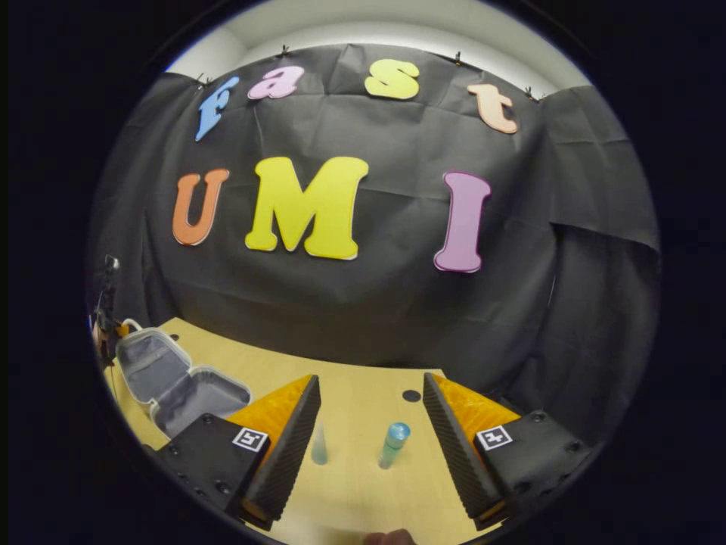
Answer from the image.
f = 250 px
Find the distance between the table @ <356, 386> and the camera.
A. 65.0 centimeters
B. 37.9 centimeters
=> A.
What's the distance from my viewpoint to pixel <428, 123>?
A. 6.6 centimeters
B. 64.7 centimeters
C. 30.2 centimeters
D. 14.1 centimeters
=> B.
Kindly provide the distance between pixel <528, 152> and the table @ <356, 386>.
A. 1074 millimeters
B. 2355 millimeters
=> A.
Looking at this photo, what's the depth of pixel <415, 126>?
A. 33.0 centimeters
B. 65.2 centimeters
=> B.
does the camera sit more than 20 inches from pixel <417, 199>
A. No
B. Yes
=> B.
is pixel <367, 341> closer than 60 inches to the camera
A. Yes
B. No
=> A.
